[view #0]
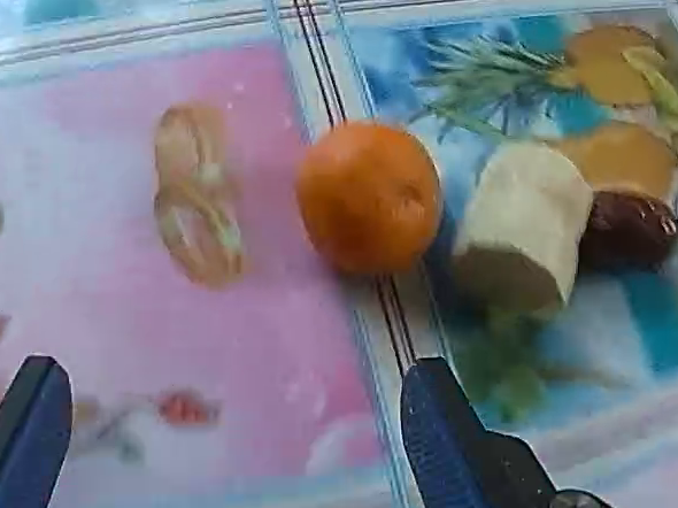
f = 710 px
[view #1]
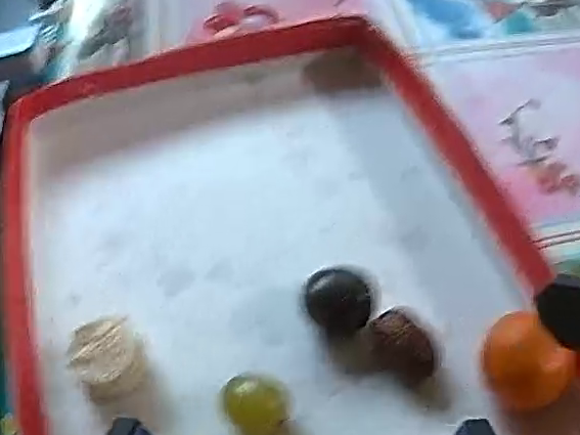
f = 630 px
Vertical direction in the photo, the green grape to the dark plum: up.
